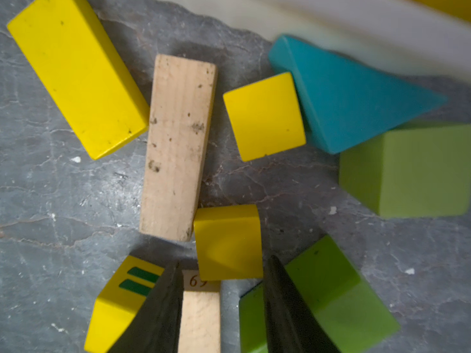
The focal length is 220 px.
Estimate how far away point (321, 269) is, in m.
0.097
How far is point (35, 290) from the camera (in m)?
0.130
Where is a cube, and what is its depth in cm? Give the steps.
Location: (265, 117)
Opposite edges: (232, 127), (299, 107)
Span in pixels = sqrt((299 - 232)^2 + (127 - 107)^2) = 70 px
Actual span: about 2.4 cm
Distance from the camera = focal length * actual span / span in pixels = 220 * 2.4 / 70 = 7.5 cm
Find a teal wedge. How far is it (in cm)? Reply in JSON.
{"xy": [348, 100], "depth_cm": 7.1}
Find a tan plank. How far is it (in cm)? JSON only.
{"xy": [178, 147], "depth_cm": 9.4}
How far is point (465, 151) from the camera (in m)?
0.072
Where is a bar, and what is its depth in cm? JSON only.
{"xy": [77, 70], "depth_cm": 8.9}
